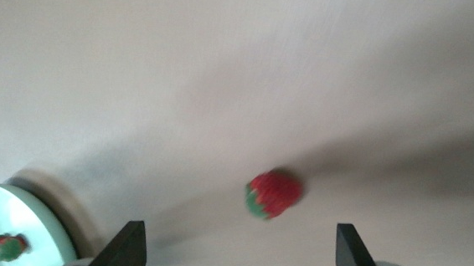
How far is the mint-green plate at [22, 214] beyond where the jaws currently end, along the gripper axis? Reply in plain English. Approximately 0.200 m.
Please report the left/right offset of the mint-green plate at [22, 214] from the gripper. Reply in plain English. Should be 0.267 m to the left.
